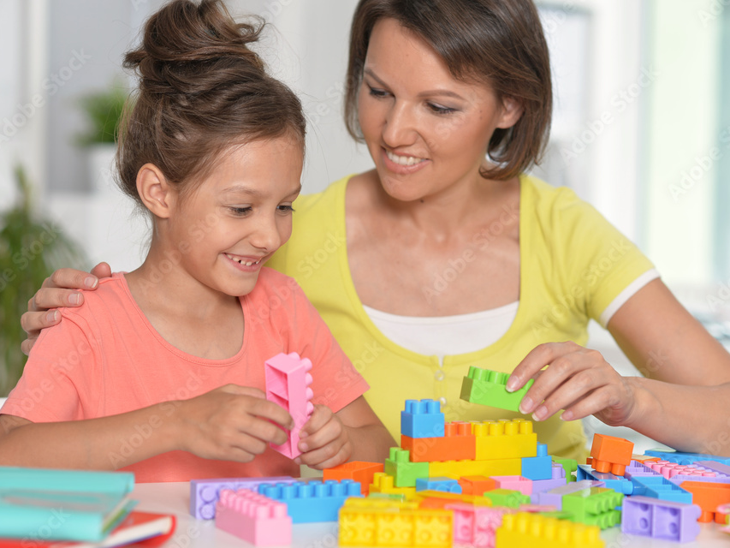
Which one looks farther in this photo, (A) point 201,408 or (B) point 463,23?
(B) point 463,23

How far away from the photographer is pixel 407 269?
174 cm

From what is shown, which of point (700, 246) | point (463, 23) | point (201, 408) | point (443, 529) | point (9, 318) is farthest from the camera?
point (700, 246)

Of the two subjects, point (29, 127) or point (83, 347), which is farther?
point (29, 127)

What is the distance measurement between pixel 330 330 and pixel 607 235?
60 centimetres

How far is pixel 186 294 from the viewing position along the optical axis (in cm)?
136

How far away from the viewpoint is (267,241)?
1.23 m

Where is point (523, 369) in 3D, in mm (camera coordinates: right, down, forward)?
(220, 132, 1105)

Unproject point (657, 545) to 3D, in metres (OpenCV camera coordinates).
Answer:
(0.32, 0.30, 0.87)

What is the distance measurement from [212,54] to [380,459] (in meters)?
0.72

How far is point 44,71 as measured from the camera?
11.6ft

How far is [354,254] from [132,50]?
2.07 feet

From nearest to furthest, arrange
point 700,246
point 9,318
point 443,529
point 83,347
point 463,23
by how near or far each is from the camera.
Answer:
point 443,529 < point 83,347 < point 463,23 < point 9,318 < point 700,246

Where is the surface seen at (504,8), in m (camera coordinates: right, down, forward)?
(0.27, -0.51, 1.53)

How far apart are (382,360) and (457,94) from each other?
55 cm

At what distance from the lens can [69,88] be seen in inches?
148

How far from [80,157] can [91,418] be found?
9.40 ft

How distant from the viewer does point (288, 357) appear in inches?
40.4

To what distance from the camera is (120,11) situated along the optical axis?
392cm

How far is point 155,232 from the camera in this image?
4.50 feet

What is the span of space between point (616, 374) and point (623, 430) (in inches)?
113

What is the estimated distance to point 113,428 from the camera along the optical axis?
1.06 m

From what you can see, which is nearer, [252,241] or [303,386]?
[303,386]
